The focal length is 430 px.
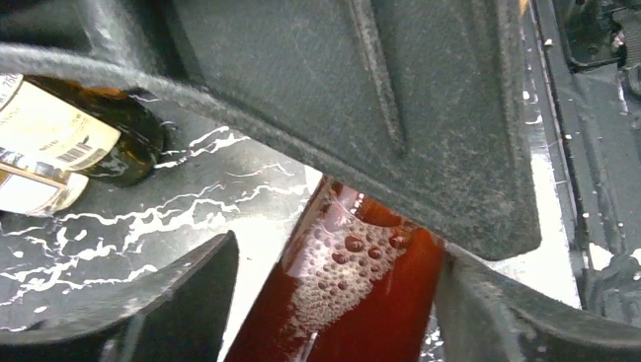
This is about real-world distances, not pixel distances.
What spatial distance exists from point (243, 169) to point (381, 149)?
27.5 cm

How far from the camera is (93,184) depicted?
15.17 inches

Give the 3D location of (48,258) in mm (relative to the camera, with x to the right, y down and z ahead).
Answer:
(-237, 68, 377)

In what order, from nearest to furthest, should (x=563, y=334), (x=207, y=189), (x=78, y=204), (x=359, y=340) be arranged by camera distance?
(x=563, y=334)
(x=359, y=340)
(x=207, y=189)
(x=78, y=204)

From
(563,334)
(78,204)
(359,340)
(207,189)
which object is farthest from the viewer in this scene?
(78,204)

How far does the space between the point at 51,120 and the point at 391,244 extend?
0.843 feet

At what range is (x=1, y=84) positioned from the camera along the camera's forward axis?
0.799ft

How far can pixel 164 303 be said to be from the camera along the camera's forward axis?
3.53 inches

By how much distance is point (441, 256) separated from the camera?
127 mm

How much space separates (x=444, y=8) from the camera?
0.07 metres

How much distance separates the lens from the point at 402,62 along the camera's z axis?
0.07m

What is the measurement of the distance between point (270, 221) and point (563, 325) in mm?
264

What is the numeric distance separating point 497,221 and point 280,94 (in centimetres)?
4.8

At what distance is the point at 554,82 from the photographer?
0.958ft

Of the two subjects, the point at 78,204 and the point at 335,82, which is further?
the point at 78,204

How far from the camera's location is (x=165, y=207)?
35.6 centimetres

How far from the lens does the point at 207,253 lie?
125 millimetres

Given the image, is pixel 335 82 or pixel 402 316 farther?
pixel 402 316

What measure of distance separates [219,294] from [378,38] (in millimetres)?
91

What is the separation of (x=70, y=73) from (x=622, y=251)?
0.30 meters

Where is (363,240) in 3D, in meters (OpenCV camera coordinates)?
(0.011, 0.015, 0.109)

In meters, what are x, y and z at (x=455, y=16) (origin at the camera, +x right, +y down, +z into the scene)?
(0.023, -0.028, 0.072)
